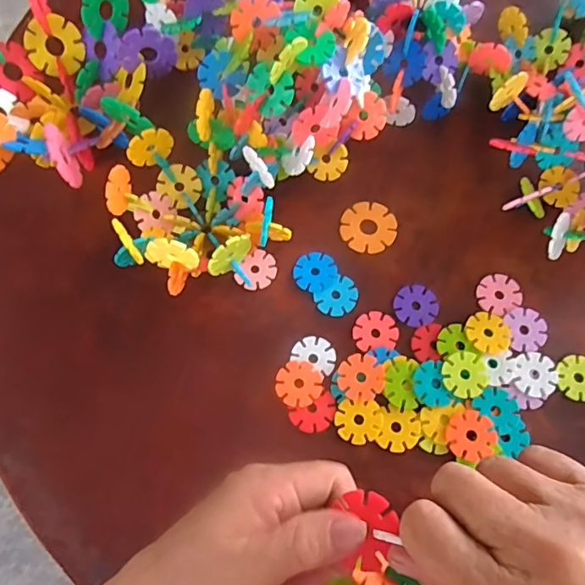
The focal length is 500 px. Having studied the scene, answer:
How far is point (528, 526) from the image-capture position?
169 mm

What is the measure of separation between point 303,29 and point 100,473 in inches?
12.37

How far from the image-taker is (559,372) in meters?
0.347

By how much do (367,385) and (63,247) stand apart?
9.83 inches

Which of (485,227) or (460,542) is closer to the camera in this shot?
(460,542)

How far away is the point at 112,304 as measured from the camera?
0.367m

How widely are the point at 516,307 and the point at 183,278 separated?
0.784 ft

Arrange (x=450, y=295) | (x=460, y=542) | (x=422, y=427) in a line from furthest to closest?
(x=450, y=295), (x=422, y=427), (x=460, y=542)

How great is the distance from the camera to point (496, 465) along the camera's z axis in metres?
0.201

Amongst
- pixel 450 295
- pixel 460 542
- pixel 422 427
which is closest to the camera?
pixel 460 542

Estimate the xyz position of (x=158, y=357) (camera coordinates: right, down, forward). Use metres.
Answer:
(-0.094, 0.046, 0.352)

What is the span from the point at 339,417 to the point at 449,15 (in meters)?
0.302

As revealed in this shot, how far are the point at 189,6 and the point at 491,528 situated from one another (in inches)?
14.97

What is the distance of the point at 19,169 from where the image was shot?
403 millimetres

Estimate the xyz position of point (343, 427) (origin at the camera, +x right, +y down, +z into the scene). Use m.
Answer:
(0.034, 0.092, 0.337)

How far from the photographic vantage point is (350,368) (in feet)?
1.131

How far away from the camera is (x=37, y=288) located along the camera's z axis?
1.217 ft

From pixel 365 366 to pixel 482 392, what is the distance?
0.267ft

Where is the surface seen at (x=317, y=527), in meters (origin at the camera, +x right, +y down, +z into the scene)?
(0.011, 0.099, 0.208)

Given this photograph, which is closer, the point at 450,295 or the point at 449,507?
the point at 449,507

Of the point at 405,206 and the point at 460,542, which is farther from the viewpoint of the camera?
the point at 405,206

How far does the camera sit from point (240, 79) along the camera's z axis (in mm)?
346

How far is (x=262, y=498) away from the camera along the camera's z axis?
218 mm
